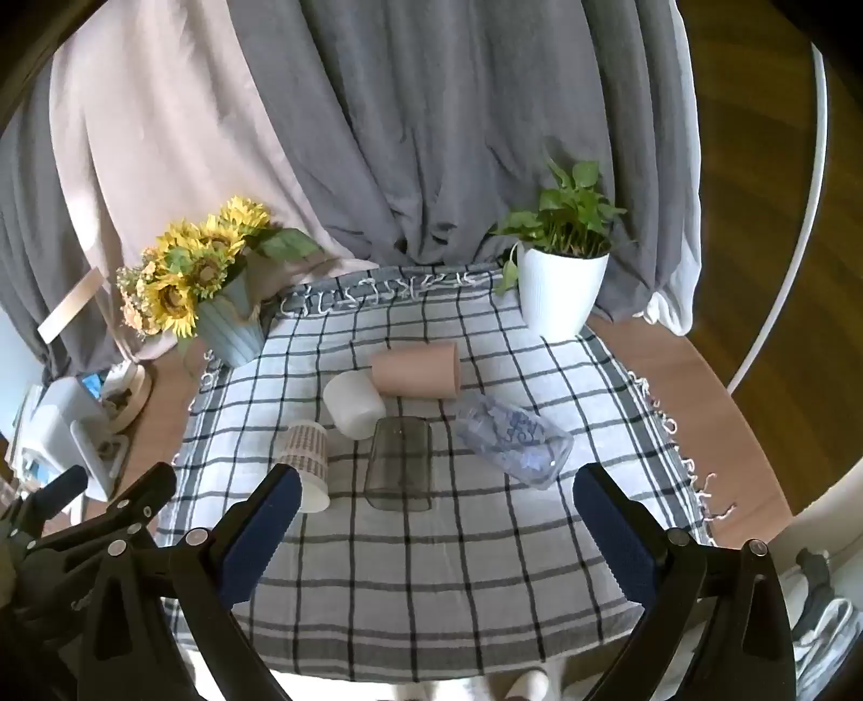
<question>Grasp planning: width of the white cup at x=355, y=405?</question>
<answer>Around 0.061 m across.</answer>
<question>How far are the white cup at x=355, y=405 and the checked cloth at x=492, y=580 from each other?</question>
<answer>Around 0.242 m.</answer>
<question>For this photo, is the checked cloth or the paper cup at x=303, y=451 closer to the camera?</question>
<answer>The checked cloth is closer.</answer>
